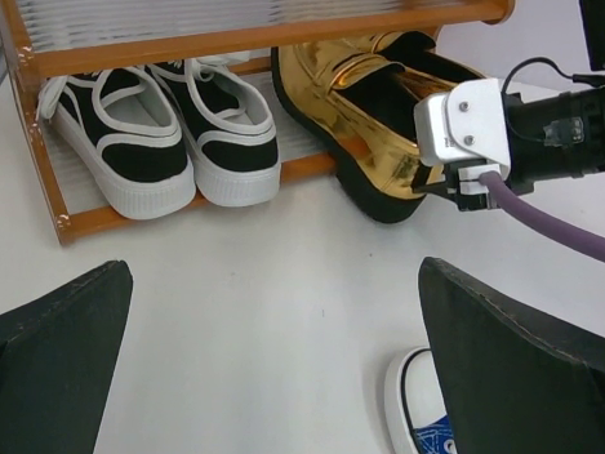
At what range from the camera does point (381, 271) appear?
0.489m

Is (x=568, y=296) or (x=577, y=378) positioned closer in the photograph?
(x=577, y=378)

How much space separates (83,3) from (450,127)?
13.32 inches

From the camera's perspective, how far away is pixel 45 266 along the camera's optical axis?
0.410m

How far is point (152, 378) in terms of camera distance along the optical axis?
37.8 cm

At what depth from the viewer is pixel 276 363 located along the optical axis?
409 millimetres

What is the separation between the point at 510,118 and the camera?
13.58 inches

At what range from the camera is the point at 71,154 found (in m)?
0.474

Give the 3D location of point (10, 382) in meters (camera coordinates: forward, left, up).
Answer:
(0.082, 0.049, -0.026)

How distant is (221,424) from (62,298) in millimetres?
292

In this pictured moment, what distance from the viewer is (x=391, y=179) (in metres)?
0.487

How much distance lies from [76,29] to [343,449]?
0.411 m

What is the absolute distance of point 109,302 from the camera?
0.129 meters

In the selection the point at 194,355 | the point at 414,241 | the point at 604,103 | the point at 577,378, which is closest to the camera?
the point at 577,378

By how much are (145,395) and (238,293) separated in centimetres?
11.3

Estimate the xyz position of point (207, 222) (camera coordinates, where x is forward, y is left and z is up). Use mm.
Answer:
(475, 91, 4)

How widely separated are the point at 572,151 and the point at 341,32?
21.9cm

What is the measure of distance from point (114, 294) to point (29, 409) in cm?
4.8

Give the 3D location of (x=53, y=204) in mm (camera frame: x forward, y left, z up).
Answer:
(405, 207, 19)

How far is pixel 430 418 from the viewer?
1.231ft

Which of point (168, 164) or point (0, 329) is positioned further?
point (168, 164)

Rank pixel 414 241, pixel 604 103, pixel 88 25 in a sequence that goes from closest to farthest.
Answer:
pixel 604 103
pixel 88 25
pixel 414 241
